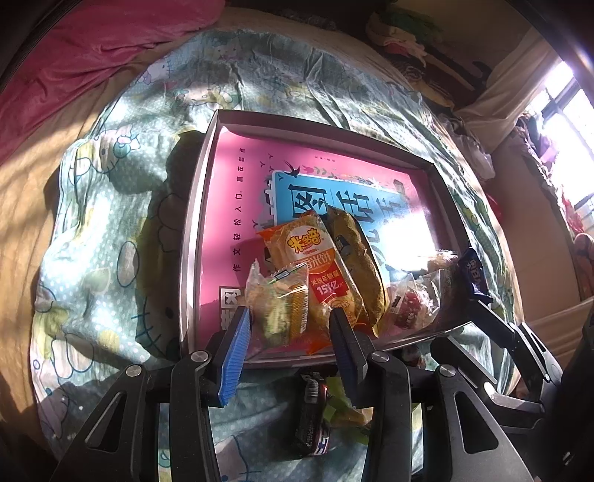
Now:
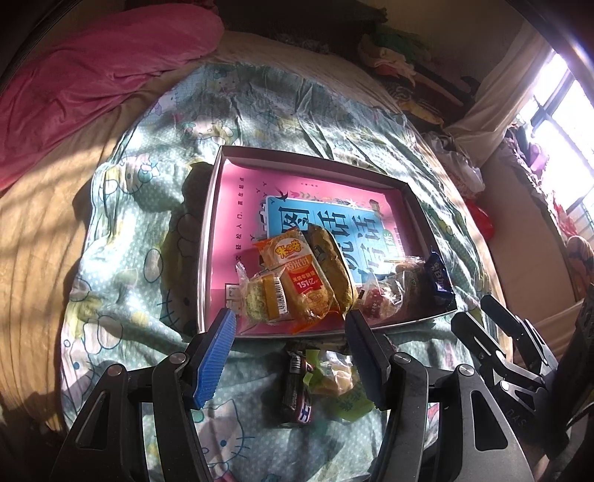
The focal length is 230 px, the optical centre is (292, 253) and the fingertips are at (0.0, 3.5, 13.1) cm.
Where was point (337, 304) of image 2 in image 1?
[366, 314]
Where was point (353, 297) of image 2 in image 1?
[386, 304]
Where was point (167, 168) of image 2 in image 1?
[150, 140]
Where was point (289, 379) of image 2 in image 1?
[304, 409]
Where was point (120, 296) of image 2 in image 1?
[87, 307]
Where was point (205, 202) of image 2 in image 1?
[193, 178]
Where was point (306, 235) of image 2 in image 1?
[326, 223]
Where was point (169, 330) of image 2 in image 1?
[145, 355]
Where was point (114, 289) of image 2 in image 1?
[81, 296]
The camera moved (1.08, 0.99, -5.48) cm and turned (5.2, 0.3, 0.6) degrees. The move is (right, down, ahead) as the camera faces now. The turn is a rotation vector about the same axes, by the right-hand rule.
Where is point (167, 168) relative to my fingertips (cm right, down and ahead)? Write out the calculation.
Match in image 1: (150, 140)
Lens distortion: too large to triangulate
Depth by eye ≈ 23.4 cm
Right of the camera ≈ -15.1 cm
Down from the camera ≈ -10.3 cm
From the fingertips = (right, down, depth) − fingertips = (-15.1, -10.3, 23.4) − (0.0, 3.5, 13.1) = (-15.1, -13.8, 10.3) cm
Between the fingers? no
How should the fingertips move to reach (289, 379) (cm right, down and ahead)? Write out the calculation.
Match in image 1: (304, 409)
Lens distortion: too large to triangulate
Depth by eye ≈ 17.2 cm
Right of the camera ≈ -0.3 cm
Down from the camera ≈ 10.5 cm
From the fingertips = (right, down, depth) − fingertips = (-0.3, 10.5, 17.2) − (0.0, 3.5, 13.1) = (-0.3, 7.0, 4.1) cm
Between the fingers? no
